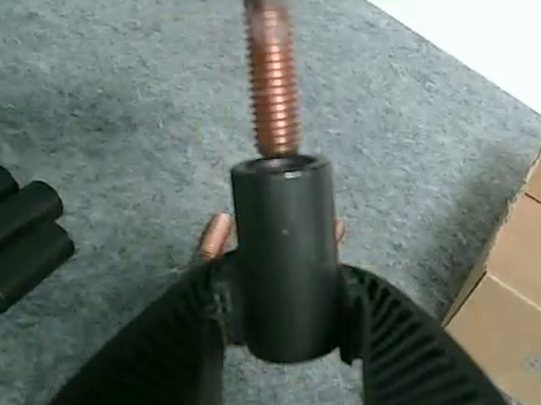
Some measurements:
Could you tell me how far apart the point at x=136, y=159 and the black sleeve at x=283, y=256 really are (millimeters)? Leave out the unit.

200

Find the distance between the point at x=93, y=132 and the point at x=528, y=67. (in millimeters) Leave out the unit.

321

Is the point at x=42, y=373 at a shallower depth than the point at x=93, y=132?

Yes

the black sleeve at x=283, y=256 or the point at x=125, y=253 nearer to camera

black sleeve at x=283, y=256

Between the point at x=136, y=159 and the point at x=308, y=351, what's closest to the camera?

point at x=308, y=351

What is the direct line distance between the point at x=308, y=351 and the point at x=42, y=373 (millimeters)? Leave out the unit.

132

